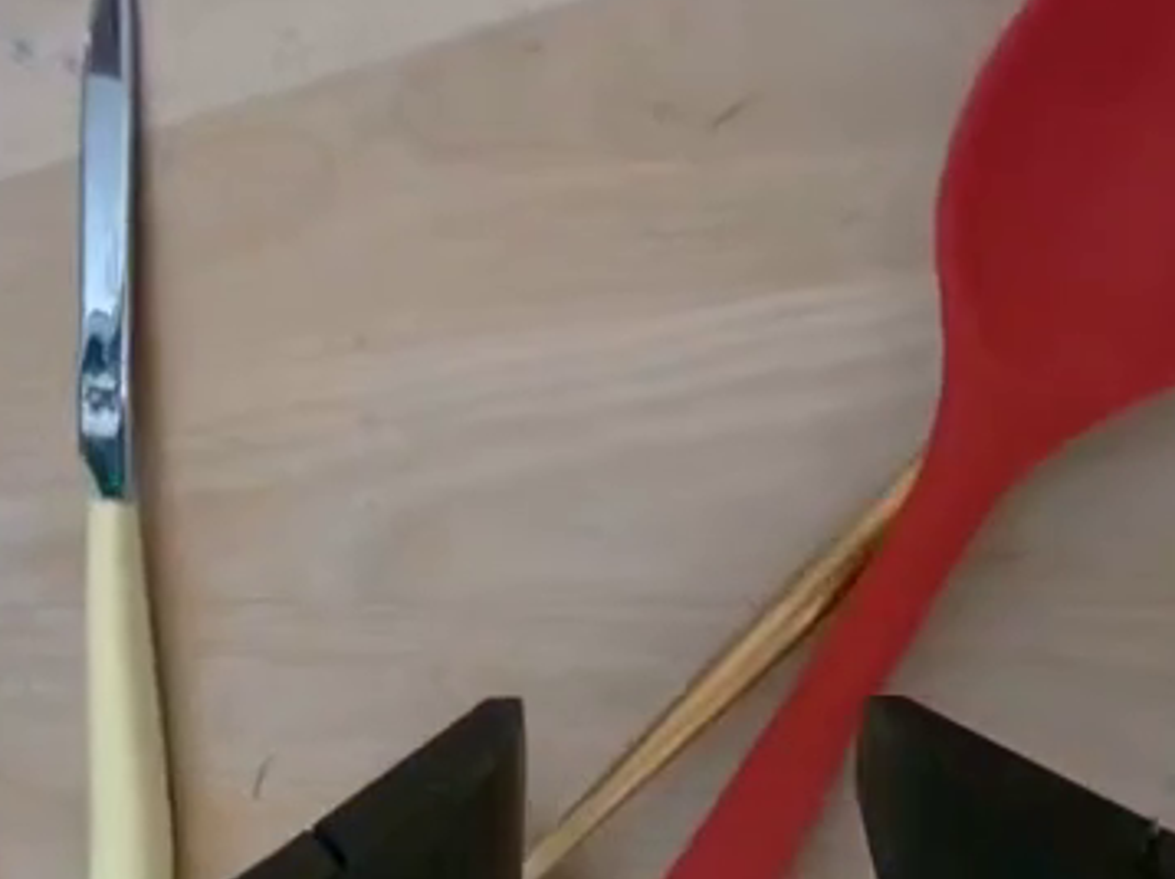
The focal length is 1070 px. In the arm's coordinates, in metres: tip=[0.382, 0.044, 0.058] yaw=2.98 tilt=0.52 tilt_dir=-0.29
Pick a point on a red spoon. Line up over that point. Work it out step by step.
Red spoon: pixel (1074, 359)
Where the gripper would land: (846, 595)
Gap right in the picture ≈ 0.027 m
Gap up in the picture ≈ 0.035 m
Picture right, in the arm's axes = (cos(yaw), sin(yaw)) = (cos(2.98), sin(2.98)) = (-0.987, 0.161)
Picture up, in the arm's axes = (-sin(yaw), cos(yaw)) = (-0.161, -0.987)
Move = gap right × picture right + gap up × picture up = 0.027 × (-0.987, 0.161) + 0.035 × (-0.161, -0.987) = (-0.032, -0.030) m
New position = tip + move = (0.382, 0.044) + (-0.032, -0.030) = (0.350, 0.014) m
Distance to move = √((-0.032)² + (-0.030)²) = 0.044 m
Lined up before the move (within 0.02 m)? 0.044 ≥ 0.02, so no
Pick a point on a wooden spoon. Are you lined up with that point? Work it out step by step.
Wooden spoon: pixel (723, 690)
Where the gripper would land: (846, 595)
Gap right in the picture ≈ -0.020 m
Gap up in the picture ≈ -0.021 m
Picture right, in the arm's axes = (cos(yaw), sin(yaw)) = (cos(2.98), sin(2.98)) = (-0.987, 0.161)
Picture up, in the arm's axes = (-sin(yaw), cos(yaw)) = (-0.161, -0.987)
Move = gap right × picture right + gap up × picture up = -0.020 × (-0.987, 0.161) + (-0.021) × (-0.161, -0.987) = (0.023, 0.018) m
New position = tip + move = (0.382, 0.044) + (0.023, 0.018) = (0.405, 0.062) m
Distance to move = √(0.023² + 0.018²) = 0.029 m
Lined up (within 0.02 m)? 0.029 ≥ 0.02, so no
